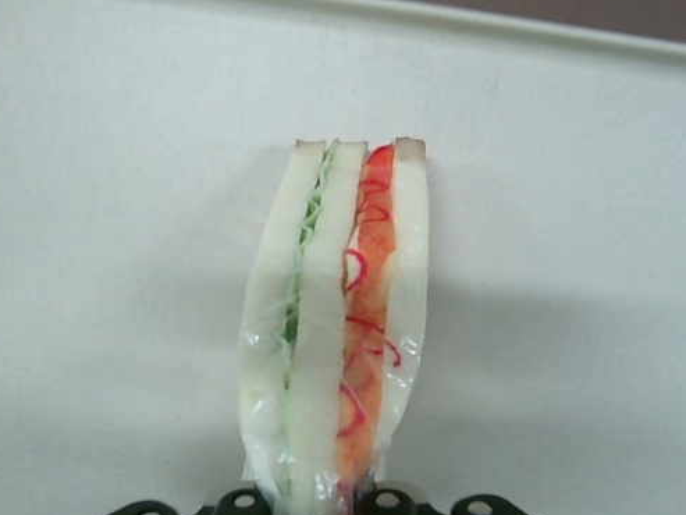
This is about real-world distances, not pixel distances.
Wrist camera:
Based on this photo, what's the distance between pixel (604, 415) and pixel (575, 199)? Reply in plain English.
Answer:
It's about 93 millimetres.
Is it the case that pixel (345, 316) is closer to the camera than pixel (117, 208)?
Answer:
yep
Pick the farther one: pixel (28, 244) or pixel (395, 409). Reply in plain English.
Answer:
Pixel (28, 244) is more distant.
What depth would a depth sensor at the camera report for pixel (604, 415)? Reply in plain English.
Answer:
Around 224 millimetres.
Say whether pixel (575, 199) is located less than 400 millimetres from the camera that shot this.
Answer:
yep
